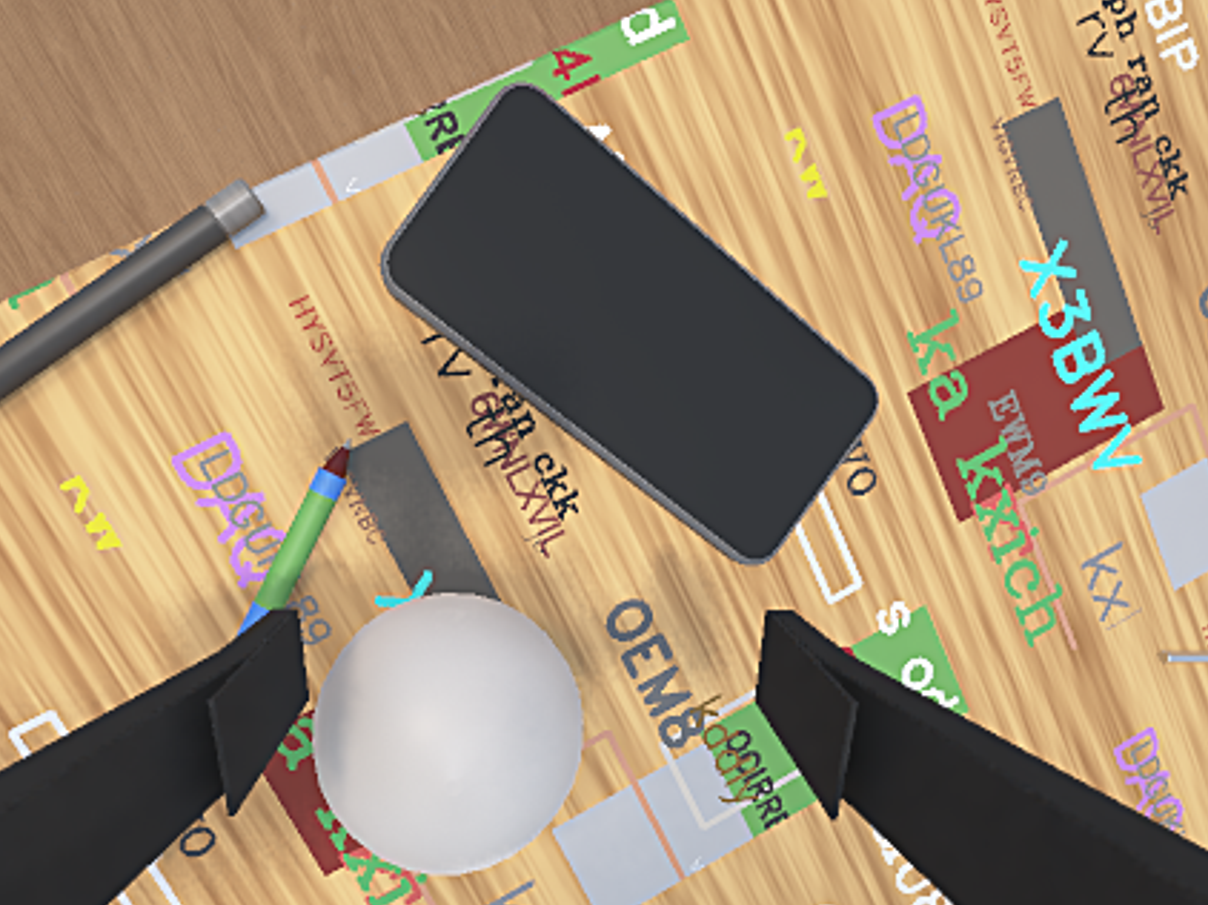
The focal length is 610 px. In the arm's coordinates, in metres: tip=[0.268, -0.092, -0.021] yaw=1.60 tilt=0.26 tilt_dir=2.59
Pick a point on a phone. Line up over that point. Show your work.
Phone: pixel (628, 325)
Where the gripper would land: (522, 640)
Error right in the picture ≈ 0.036 m
Error up in the picture ≈ 0.082 m
Picture right, in the arm's axes = (cos(yaw), sin(yaw)) = (cos(1.60), sin(1.60)) = (-0.029, 1.000)
Picture up, in the arm's axes = (-sin(yaw), cos(yaw)) = (-1.000, -0.029)
Move = error right · picture right + error up · picture up = 0.036 · (-0.029, 1.000) + 0.082 · (-1.000, -0.029) = (-0.083, 0.034) m
New position = tip + move = (0.268, -0.092) + (-0.083, 0.034) = (0.185, -0.058) m
Length of the move = √((-0.083)² + 0.034²) = 0.090 m
Lined up already (within 0.02 m)? 0.090 ≥ 0.02, so no
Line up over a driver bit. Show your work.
Driver bit: pixel (1206, 657)
Where the gripper would land: (522, 640)
Error right in the picture ≈ 0.254 m
Error up in the picture ≈ -0.025 m
Picture right, in the arm's axes = (cos(yaw), sin(yaw)) = (cos(1.60), sin(1.60)) = (-0.029, 1.000)
Picture up, in the arm's axes = (-sin(yaw), cos(yaw)) = (-1.000, -0.029)
Move = error right · picture right + error up · picture up = 0.254 · (-0.029, 1.000) + (-0.025) · (-1.000, -0.029) = (0.018, 0.255) m
New position = tip + move = (0.268, -0.092) + (0.018, 0.255) = (0.286, 0.163) m
Length of the move = √(0.018² + 0.255²) = 0.256 m
Lined up already (within 0.02 m)? 0.256 ≥ 0.02, so no
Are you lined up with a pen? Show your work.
Pen: pixel (67, 327)
Where the gripper would land: (522, 640)
Error right in the picture ≈ -0.113 m
Error up in the picture ≈ 0.076 m
Picture right, in the arm's axes = (cos(yaw), sin(yaw)) = (cos(1.60), sin(1.60)) = (-0.029, 1.000)
Picture up, in the arm's axes = (-sin(yaw), cos(yaw)) = (-1.000, -0.029)
Move = error right · picture right + error up · picture up = -0.113 · (-0.029, 1.000) + 0.076 · (-1.000, -0.029) = (-0.073, -0.115) m
New position = tip + move = (0.268, -0.092) + (-0.073, -0.115) = (0.195, -0.207) m
Length of the move = √((-0.073)² + (-0.115)²) = 0.136 m
Lined up (within 0.02 m)? 0.136 ≥ 0.02, so no
